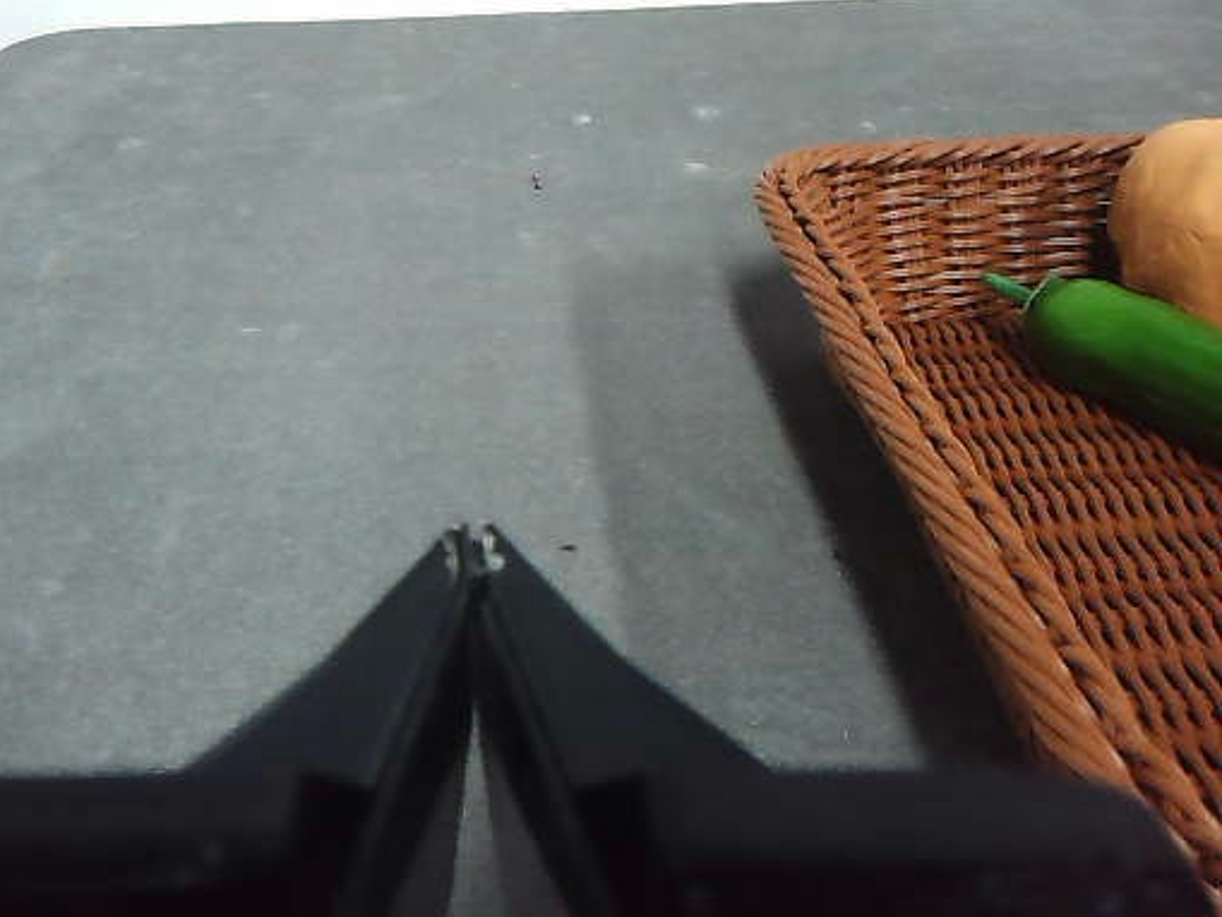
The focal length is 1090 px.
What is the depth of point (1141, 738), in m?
0.176
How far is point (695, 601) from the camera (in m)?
0.287
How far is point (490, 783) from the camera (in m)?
0.115
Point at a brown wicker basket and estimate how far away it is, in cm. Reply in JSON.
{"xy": [1074, 526], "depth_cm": 28.7}
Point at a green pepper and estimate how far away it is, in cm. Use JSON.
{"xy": [1112, 342], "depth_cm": 31.8}
